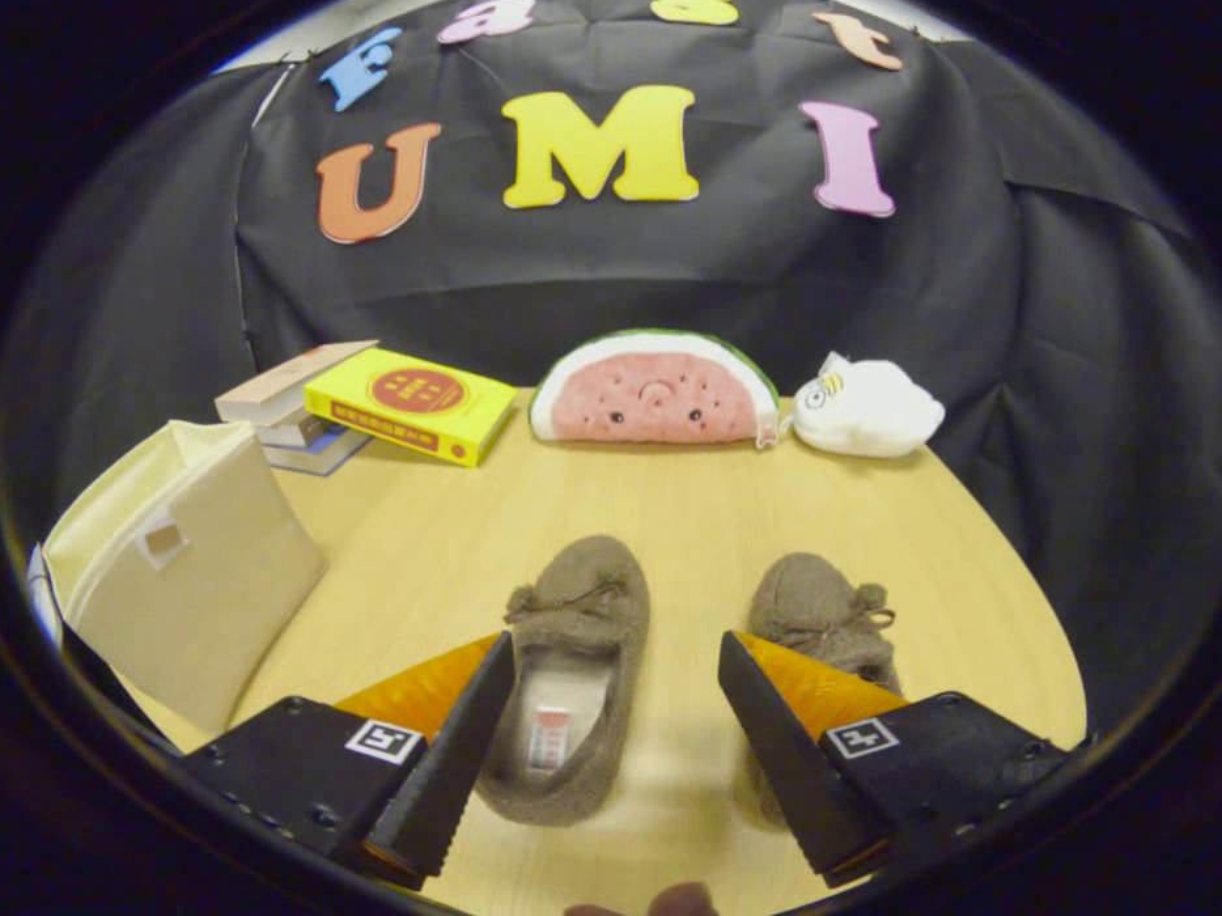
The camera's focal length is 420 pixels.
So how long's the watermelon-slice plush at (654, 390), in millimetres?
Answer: Looks like 277 mm.
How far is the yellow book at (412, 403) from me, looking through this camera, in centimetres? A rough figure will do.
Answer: Somewhere near 49 cm.
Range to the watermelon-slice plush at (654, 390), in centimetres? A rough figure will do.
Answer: Approximately 47 cm.
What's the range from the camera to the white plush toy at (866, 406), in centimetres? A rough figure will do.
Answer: Approximately 43 cm.
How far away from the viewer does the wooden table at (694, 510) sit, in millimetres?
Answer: Estimated at 404 mm.
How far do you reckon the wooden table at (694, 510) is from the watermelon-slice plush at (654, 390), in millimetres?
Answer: Straight line: 165 mm.
